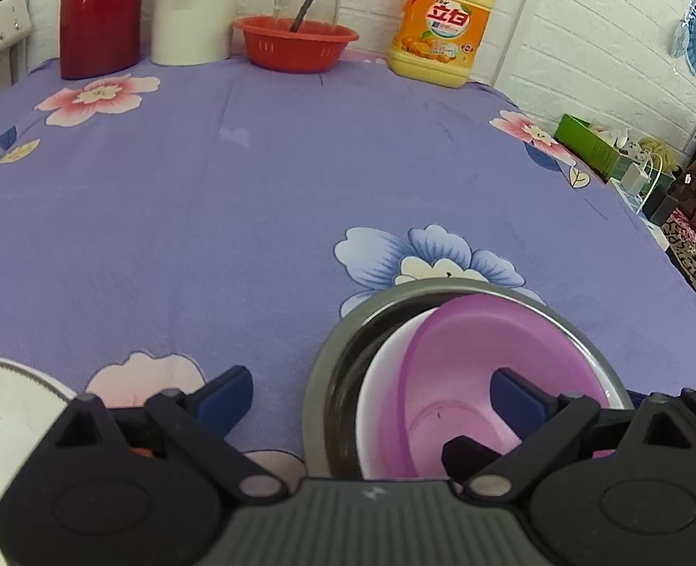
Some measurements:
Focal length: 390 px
From the viewpoint of this photo, the surface at (644,57) is 671mm away.
The distance between the camera and the surface at (134,248) comes out to 215mm.
The camera depth at the surface at (138,14) is 425mm.
